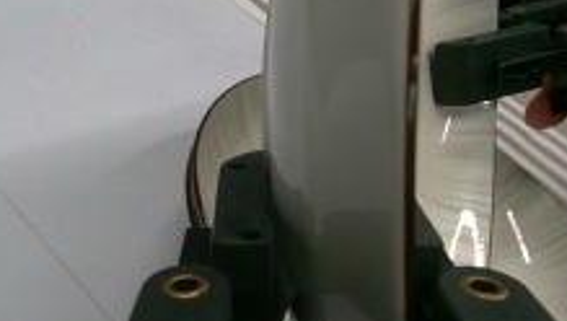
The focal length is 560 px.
Q: depth from camera for pixel column 216, row 3
A: about 37.7 cm
Q: depth from camera for pixel column 29, row 143
A: about 22.5 cm
Q: depth from camera for pixel column 270, row 265
A: about 7.9 cm
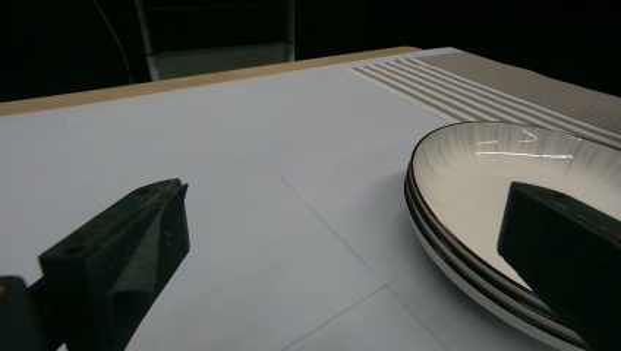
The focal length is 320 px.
Q: depth from camera for pixel column 399, row 242
A: about 21.4 cm
Q: depth from camera for pixel column 473, row 81
A: about 47.8 cm
Q: depth from camera for pixel column 155, row 41
A: about 146.6 cm
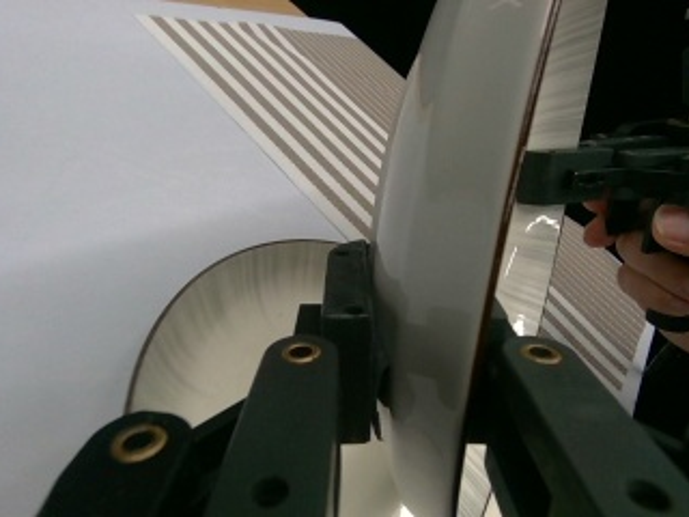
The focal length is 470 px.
Q: depth from camera for pixel column 442, row 446
A: about 7.6 cm
Q: depth from camera for pixel column 87, row 194
A: about 23.2 cm
Q: depth from camera for pixel column 61, row 414
A: about 16.3 cm
